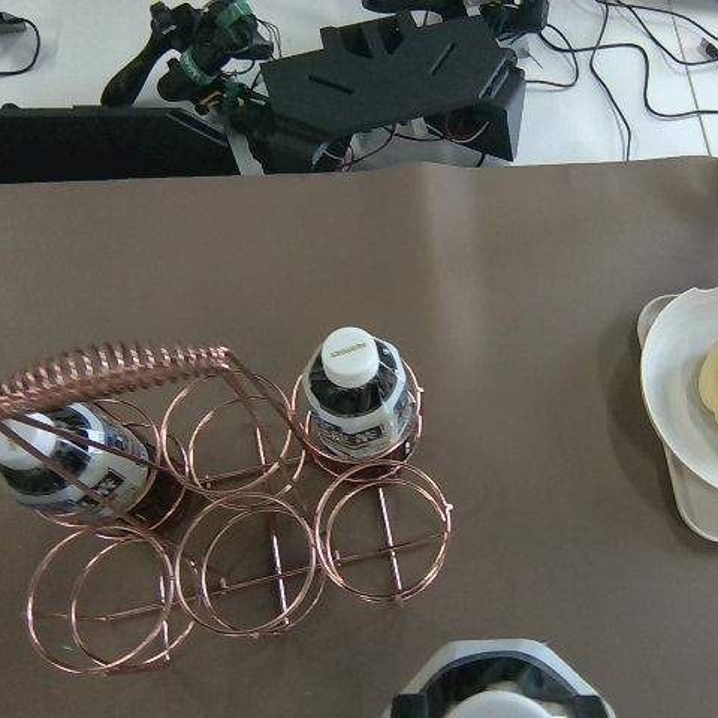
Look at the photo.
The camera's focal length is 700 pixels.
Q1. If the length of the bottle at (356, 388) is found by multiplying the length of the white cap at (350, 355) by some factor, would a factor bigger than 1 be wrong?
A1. no

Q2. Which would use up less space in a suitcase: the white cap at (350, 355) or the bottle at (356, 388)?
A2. the white cap

